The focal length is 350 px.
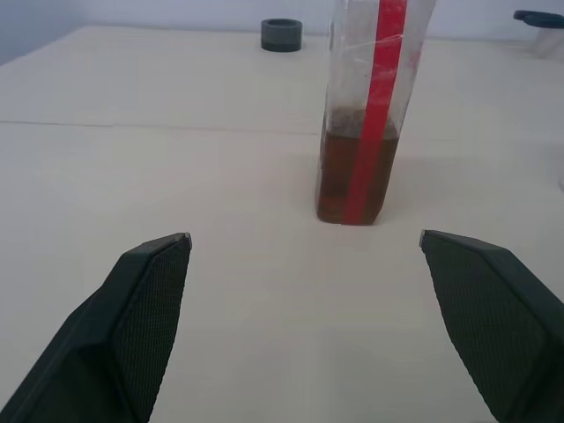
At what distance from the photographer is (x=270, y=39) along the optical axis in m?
0.507

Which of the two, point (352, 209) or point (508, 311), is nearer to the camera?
point (508, 311)

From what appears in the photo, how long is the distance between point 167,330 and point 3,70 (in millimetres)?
505

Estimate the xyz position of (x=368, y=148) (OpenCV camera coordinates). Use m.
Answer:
(0.046, -0.035, 0.189)

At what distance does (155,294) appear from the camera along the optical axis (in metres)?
0.074

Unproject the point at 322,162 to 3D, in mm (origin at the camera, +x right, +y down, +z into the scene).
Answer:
(23, -29, 201)

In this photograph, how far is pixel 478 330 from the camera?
7.5cm

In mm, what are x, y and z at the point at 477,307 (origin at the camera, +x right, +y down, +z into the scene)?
(43, 21, 76)

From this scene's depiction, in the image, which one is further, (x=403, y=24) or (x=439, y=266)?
(x=403, y=24)

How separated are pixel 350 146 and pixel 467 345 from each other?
128 millimetres

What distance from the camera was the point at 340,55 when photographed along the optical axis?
0.163 meters

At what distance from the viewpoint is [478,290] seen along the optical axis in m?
0.076

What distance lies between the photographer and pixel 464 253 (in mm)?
82

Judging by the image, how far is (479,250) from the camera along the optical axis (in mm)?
77

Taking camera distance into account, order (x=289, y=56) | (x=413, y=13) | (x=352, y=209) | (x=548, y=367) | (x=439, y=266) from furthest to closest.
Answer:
1. (x=289, y=56)
2. (x=352, y=209)
3. (x=413, y=13)
4. (x=439, y=266)
5. (x=548, y=367)

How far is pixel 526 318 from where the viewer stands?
0.205ft

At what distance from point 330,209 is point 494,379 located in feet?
0.492

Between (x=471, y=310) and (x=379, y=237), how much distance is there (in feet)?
0.461

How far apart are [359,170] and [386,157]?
0.016 m

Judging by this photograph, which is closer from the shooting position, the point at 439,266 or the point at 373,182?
the point at 439,266

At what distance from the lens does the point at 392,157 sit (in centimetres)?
19.5

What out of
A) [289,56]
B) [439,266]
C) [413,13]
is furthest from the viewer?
[289,56]

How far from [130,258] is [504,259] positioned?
80mm
